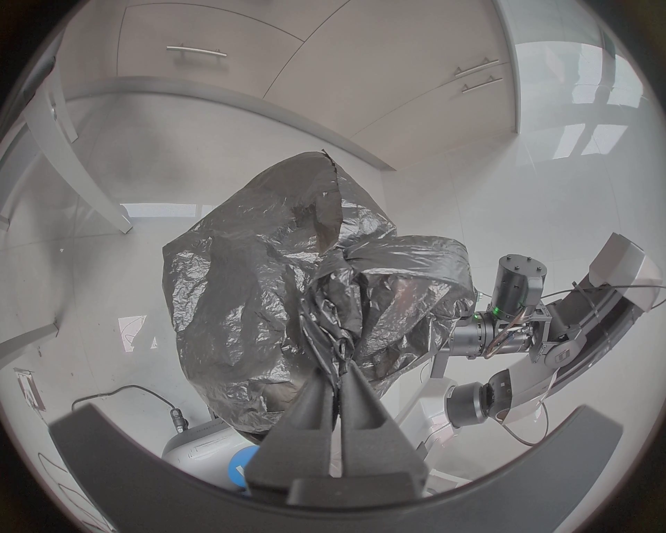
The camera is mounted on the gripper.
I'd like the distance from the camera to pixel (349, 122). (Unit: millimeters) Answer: Looking through the camera, pixel (349, 122) is about 558mm away.
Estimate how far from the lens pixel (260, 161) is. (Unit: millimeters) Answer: The depth of pixel (260, 161) is 521mm.
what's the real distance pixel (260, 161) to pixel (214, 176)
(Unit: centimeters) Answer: A string stretched from pixel (260, 161) to pixel (214, 176) would measure 16.7cm.
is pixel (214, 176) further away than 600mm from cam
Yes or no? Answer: No.
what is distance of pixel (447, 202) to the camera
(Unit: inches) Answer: From the lens, pixel (447, 202) is about 29.5in away.
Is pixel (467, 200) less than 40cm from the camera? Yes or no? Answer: No.
